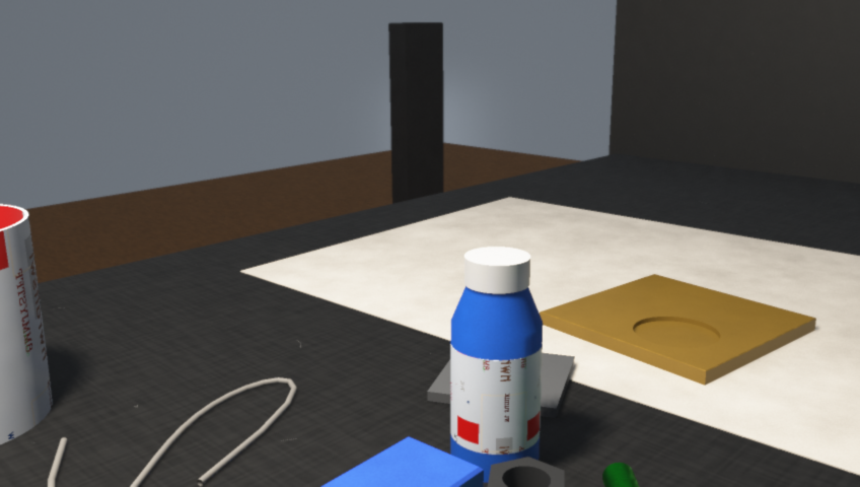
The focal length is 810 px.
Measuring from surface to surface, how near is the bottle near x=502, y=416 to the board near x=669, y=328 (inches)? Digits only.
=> 5.0
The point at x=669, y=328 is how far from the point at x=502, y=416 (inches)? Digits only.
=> 8.6
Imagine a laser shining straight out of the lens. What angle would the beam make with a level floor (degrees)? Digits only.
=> 16
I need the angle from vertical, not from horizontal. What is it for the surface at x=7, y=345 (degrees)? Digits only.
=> 1
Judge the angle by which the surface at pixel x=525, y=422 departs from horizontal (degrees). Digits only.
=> 90
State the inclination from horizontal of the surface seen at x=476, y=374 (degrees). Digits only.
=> 90
